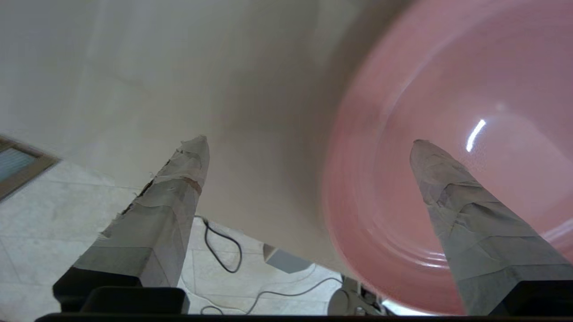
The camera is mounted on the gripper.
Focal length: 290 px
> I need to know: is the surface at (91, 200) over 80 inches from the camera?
No.
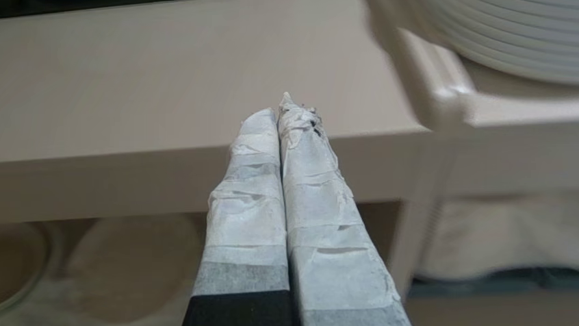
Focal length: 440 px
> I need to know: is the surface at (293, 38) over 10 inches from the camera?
Yes.
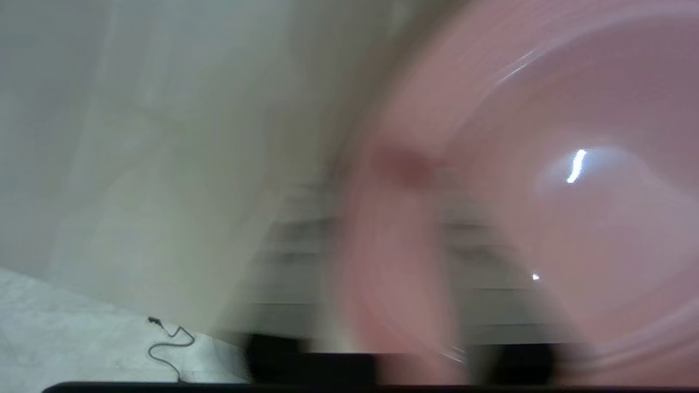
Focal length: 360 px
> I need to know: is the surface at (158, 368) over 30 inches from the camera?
Yes.
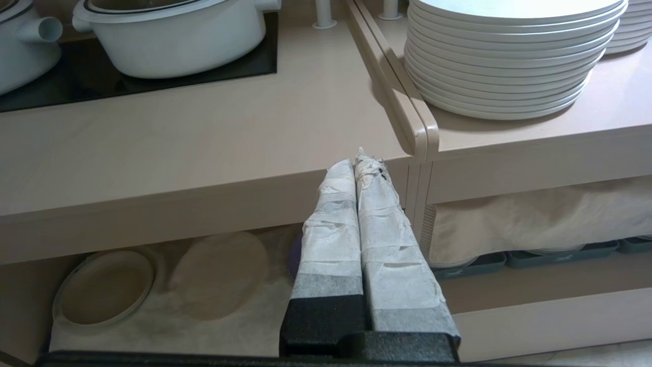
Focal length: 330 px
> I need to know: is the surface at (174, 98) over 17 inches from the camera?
Yes.
